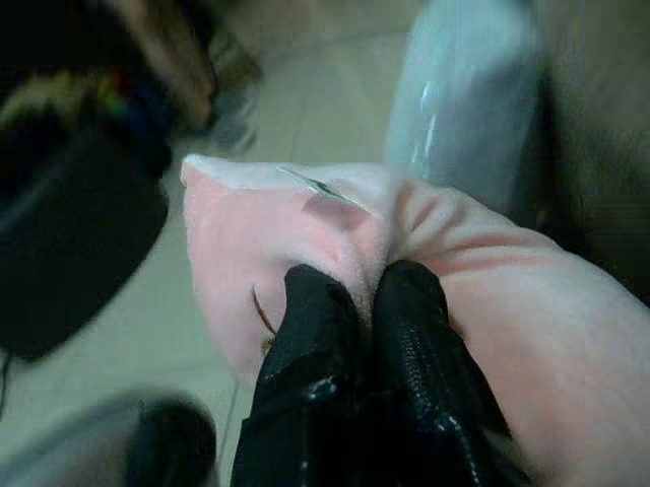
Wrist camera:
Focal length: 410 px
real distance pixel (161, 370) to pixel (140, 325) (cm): 13.0
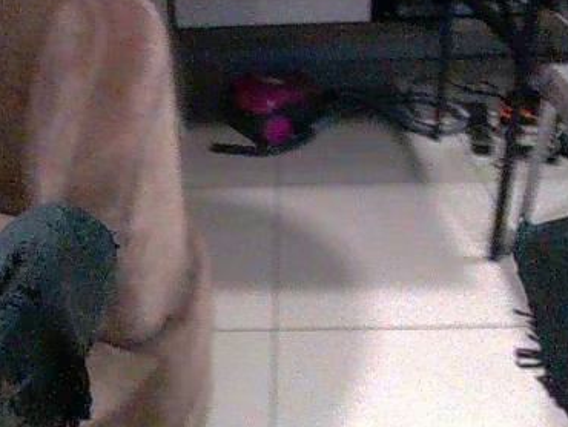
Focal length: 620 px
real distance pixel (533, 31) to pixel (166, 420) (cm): 87.4
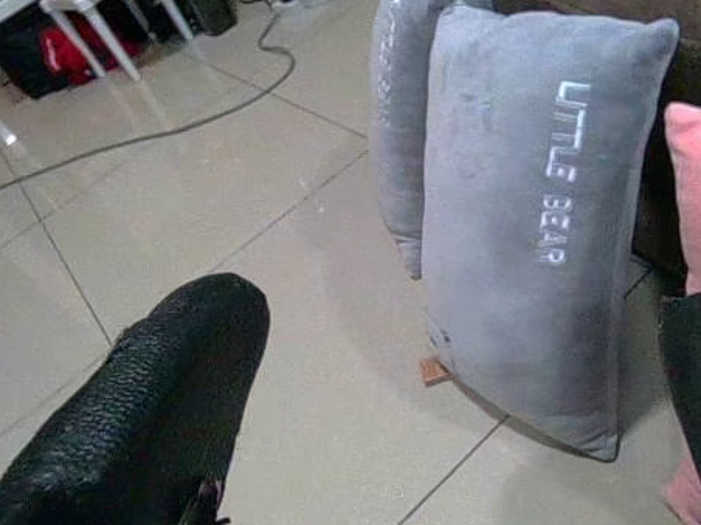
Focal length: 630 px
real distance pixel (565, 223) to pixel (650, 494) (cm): 29.7
